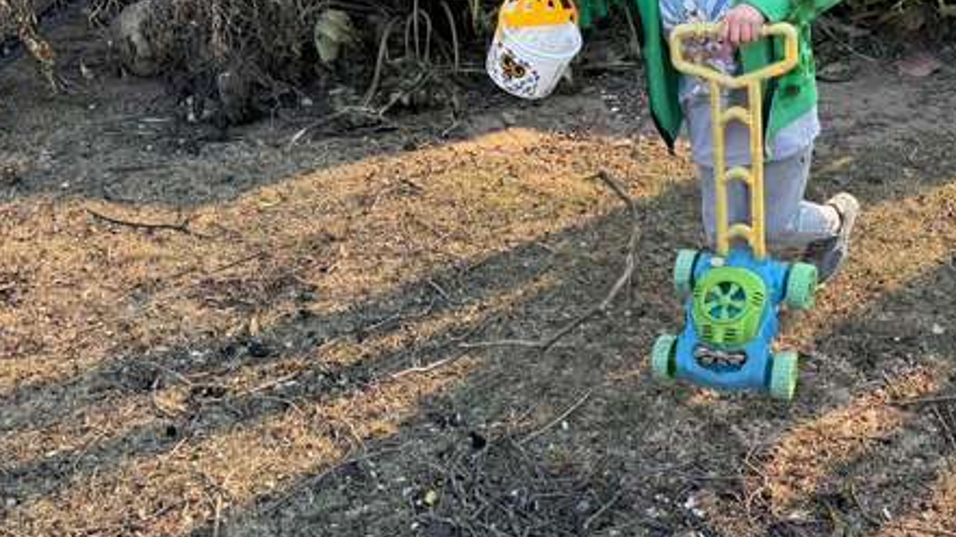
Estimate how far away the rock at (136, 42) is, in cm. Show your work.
Endpoints: (141, 0), (140, 76)
Physical size ≈ 34.0 cm
Size in the image = √((141 − 140)² + (76 − 0)²) = 76 px
Focal length ≈ 1120 px
Depth = focal length × physical size ÷ size in the image = 1120 × 34.0 ÷ 76 = 501.1 cm
